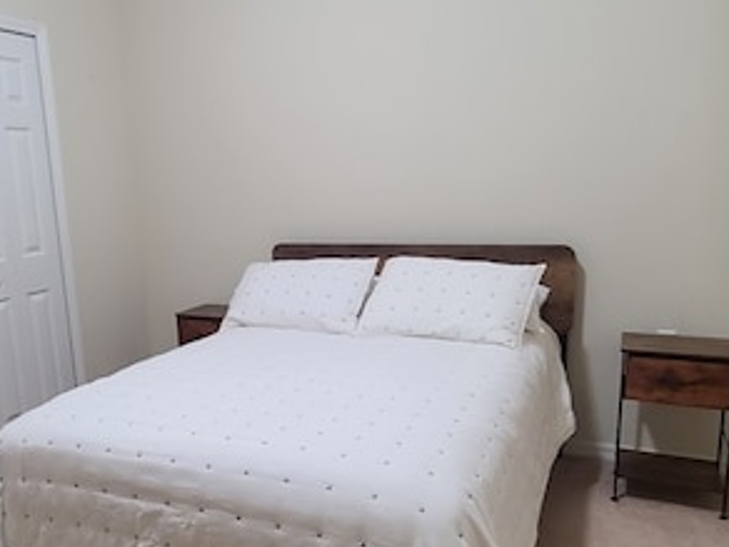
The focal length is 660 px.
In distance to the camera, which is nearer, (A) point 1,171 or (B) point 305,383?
(B) point 305,383

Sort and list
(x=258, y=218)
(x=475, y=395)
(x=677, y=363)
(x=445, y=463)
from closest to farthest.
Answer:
(x=445, y=463), (x=475, y=395), (x=677, y=363), (x=258, y=218)

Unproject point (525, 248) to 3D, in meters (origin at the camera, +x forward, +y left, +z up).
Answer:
(2.90, -0.66, 0.09)

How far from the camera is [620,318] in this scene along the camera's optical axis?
287 cm

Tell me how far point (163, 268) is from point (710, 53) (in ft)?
9.01

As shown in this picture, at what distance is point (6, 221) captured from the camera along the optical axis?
281 cm

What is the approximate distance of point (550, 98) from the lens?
9.38ft

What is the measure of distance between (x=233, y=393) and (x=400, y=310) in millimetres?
945

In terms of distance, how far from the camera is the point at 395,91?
10.1ft

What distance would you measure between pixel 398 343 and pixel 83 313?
177cm

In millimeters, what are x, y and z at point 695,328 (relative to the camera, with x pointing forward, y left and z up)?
(2790, -1292, -234)

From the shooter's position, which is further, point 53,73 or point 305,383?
point 53,73

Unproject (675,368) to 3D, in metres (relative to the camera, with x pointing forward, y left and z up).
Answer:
(2.45, -1.07, -0.35)

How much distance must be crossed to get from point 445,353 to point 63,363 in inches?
78.6

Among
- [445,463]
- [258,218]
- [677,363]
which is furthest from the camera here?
[258,218]

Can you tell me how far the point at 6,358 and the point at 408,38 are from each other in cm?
230

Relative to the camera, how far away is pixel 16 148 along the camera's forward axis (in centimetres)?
287

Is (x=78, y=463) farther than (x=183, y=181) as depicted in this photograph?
No

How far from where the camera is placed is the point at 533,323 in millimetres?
2672

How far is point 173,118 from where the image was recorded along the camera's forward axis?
350 cm

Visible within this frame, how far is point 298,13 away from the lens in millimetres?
3180

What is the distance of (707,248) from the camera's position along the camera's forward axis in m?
2.74

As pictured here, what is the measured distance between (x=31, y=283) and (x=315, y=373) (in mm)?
1692
